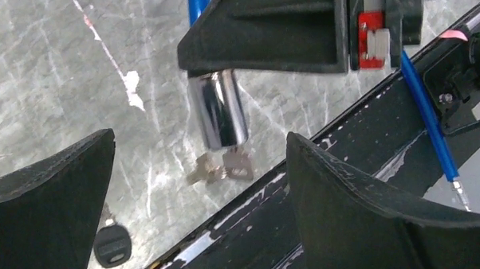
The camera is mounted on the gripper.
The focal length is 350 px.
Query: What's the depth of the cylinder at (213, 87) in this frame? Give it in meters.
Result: 0.167 meters.
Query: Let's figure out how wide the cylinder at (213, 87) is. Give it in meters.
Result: Probably around 0.022 meters.
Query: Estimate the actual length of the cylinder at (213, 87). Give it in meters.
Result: It's 0.038 meters long.
